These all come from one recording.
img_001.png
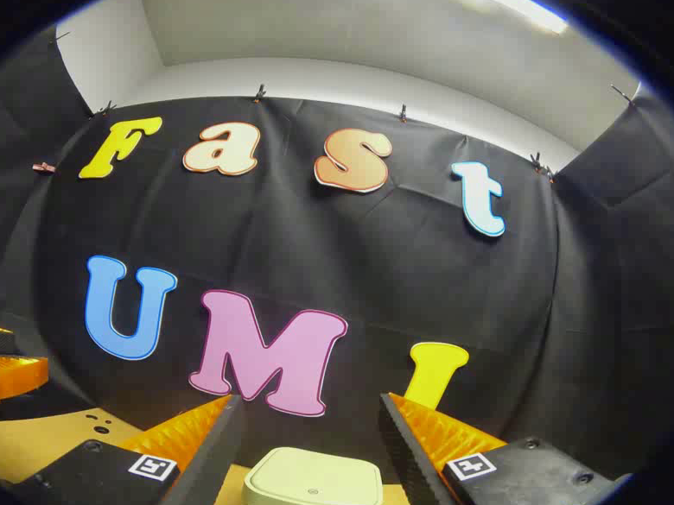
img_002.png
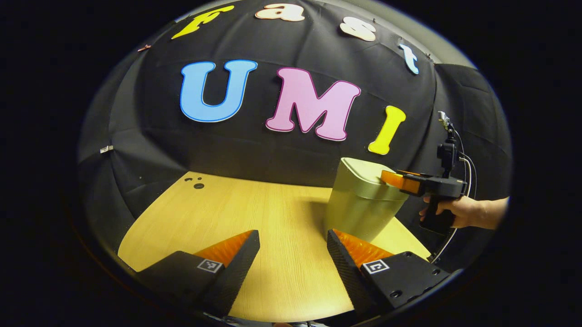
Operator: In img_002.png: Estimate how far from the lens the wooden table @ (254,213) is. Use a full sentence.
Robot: The distance from the camera to the wooden table @ (254,213) comes out to 0.508 m.
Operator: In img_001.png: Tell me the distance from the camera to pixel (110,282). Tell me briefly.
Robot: Looking through the camera, pixel (110,282) is about 0.549 m away.
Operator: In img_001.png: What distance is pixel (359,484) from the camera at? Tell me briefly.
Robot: The distance from the camera to pixel (359,484) is 0.305 m.
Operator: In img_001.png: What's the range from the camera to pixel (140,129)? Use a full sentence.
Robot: The distance from the camera to pixel (140,129) comes out to 0.692 m.
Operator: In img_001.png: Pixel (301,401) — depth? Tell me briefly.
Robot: The camera depth at pixel (301,401) is 0.563 m.
